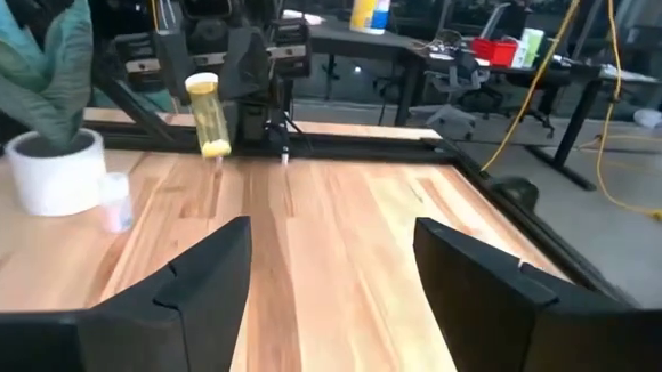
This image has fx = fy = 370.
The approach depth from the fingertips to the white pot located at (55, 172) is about 0.275 m.
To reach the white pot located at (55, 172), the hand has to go left.
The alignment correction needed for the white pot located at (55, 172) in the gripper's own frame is 0.283 m to the left and 0.091 m down.
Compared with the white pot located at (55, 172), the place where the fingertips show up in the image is lower.
